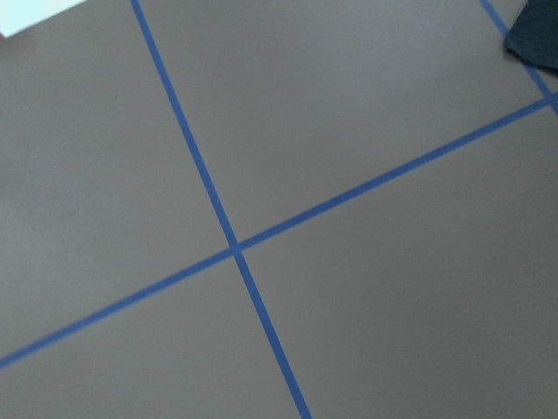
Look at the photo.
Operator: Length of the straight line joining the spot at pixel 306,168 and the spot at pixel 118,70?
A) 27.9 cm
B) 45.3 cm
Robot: A) 27.9 cm
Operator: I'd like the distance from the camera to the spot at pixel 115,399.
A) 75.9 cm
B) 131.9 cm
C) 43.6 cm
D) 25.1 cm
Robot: C) 43.6 cm
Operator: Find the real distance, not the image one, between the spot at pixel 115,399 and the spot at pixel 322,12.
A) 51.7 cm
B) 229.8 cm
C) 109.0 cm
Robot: A) 51.7 cm
